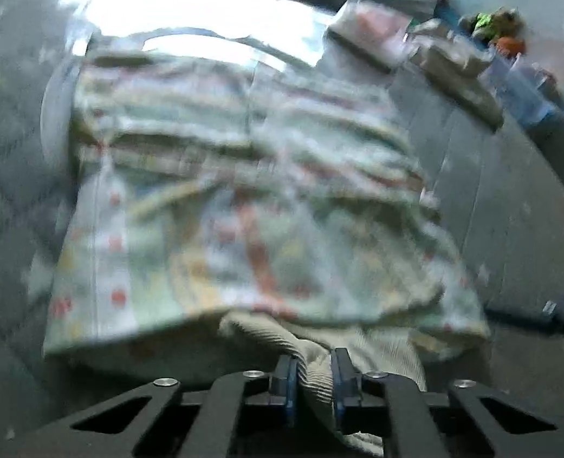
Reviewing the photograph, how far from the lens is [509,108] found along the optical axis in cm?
153.2

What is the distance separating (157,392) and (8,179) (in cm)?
20.9

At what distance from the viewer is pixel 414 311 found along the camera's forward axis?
25.8 cm

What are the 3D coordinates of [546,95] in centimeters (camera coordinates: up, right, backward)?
(63.1, 116.9, -145.2)

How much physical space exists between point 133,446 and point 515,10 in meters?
2.410

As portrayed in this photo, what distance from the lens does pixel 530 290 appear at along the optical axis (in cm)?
35.4

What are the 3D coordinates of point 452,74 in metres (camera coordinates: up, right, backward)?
(0.270, 0.286, -0.612)

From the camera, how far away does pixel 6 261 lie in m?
0.187

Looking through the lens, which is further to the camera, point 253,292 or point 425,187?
point 425,187

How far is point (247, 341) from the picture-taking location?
0.190 metres

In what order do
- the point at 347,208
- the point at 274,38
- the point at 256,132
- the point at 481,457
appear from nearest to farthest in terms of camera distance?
the point at 481,457, the point at 347,208, the point at 256,132, the point at 274,38

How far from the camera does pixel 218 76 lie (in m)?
0.372

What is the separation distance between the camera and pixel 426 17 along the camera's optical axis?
6.128ft

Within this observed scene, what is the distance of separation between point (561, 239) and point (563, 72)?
1.606m

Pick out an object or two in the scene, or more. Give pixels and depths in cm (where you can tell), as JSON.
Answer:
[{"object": "cream ribbed hem", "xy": [312, 360]}, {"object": "pale green patterned garment", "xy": [247, 203], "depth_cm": 25.6}]

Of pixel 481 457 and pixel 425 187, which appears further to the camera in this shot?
pixel 425 187

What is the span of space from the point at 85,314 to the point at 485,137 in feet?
1.936

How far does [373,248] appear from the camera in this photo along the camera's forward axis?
286 mm
